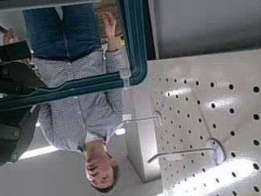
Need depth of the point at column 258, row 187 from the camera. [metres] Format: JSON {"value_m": 0.204}
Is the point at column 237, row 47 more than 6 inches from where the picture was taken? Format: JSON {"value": true}
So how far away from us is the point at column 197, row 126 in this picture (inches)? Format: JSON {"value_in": 11.2}
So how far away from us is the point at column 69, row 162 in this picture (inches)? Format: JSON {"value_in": 131.4}
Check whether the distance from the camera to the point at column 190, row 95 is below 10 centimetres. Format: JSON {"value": false}
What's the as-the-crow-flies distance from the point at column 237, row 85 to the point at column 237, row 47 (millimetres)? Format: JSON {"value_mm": 55}
